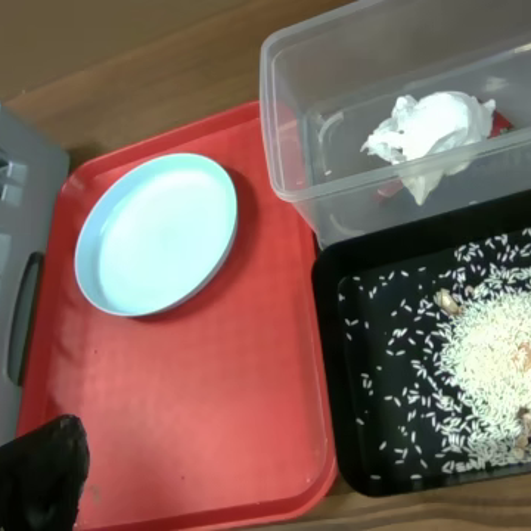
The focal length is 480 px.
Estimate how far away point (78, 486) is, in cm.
9.3
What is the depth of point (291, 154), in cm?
40.0
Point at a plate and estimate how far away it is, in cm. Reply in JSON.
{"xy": [158, 233], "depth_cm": 49.5}
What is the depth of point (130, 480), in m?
0.39
